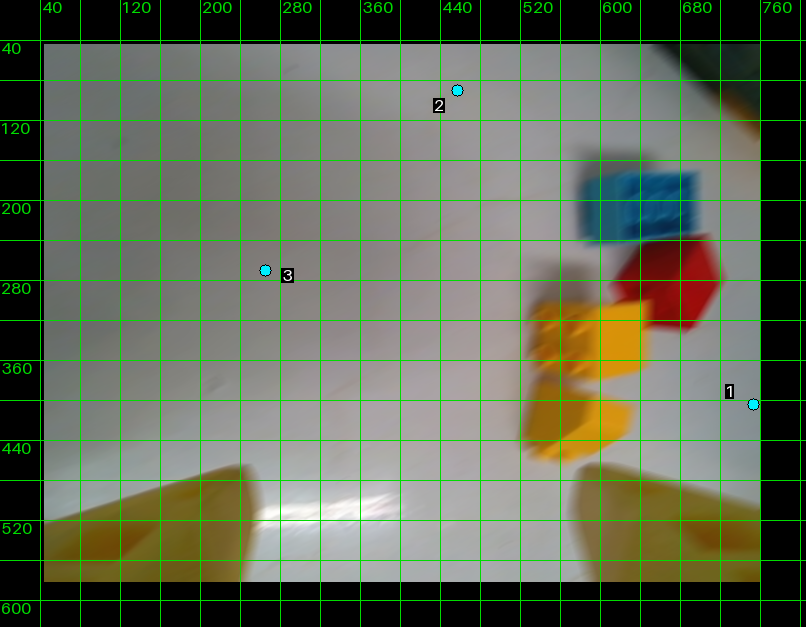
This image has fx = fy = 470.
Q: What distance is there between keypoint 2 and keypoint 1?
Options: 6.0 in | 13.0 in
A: 13.0 in
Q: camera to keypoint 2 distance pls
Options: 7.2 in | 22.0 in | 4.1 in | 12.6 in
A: 7.2 in
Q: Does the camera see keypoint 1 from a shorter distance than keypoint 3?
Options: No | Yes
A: No
